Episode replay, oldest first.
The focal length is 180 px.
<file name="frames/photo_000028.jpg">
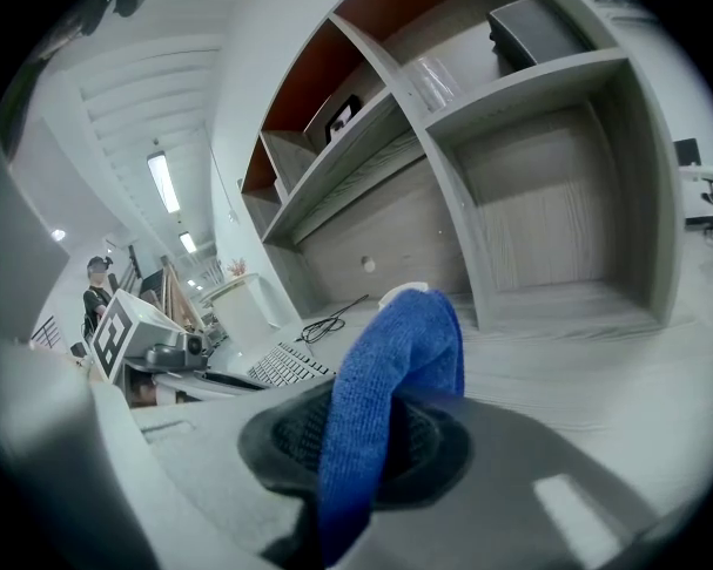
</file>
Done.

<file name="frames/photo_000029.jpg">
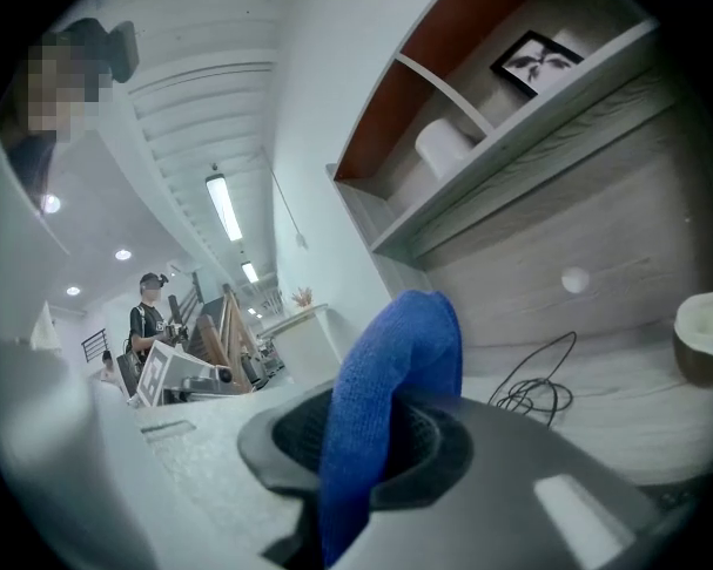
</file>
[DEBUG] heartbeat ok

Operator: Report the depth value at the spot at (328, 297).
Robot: I'd say 144.1 cm.
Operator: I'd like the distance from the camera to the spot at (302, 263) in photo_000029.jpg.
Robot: 174.7 cm.
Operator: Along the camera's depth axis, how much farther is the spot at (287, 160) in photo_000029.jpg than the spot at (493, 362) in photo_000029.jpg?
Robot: Depth difference is 84.9 cm.
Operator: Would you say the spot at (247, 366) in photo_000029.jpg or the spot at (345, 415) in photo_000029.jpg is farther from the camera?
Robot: That's the spot at (247, 366) in photo_000029.jpg.
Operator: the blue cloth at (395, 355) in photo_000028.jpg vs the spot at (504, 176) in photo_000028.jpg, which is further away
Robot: The spot at (504, 176) in photo_000028.jpg sits farther back.
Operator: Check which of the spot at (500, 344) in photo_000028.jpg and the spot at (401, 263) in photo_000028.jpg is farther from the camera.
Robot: The spot at (401, 263) in photo_000028.jpg is deeper.
